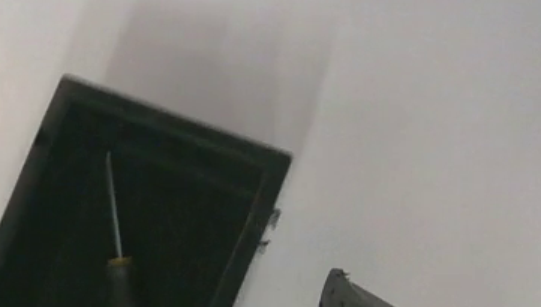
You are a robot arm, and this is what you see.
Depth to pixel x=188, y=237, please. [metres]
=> approximately 0.342 metres
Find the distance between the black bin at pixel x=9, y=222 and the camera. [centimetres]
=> approximately 28.0 centimetres
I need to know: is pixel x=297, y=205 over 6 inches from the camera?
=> yes
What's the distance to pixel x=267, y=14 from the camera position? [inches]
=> approximately 15.5 inches
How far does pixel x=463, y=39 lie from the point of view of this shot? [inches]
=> approximately 15.8 inches
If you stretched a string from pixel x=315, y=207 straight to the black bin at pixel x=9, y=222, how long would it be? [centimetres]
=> approximately 16.8 centimetres
